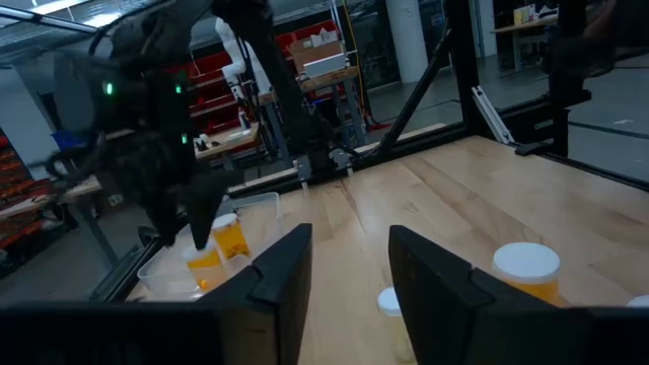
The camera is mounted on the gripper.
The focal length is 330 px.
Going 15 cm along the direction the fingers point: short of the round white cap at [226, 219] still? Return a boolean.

true

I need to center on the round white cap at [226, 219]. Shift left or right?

left

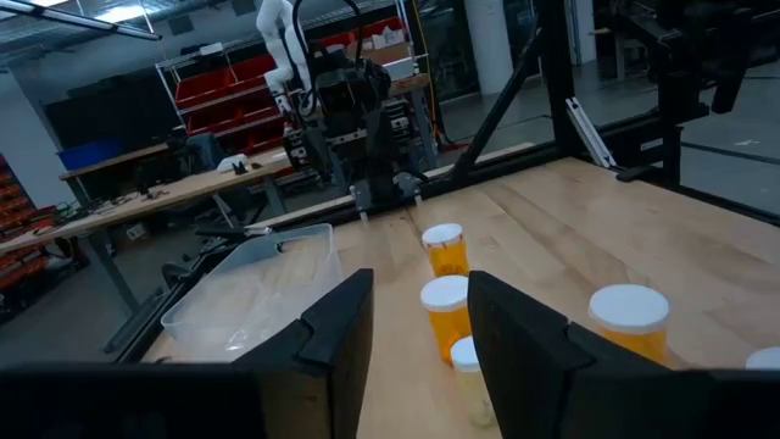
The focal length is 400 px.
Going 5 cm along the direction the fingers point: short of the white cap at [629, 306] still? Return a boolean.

true

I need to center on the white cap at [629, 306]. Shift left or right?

right

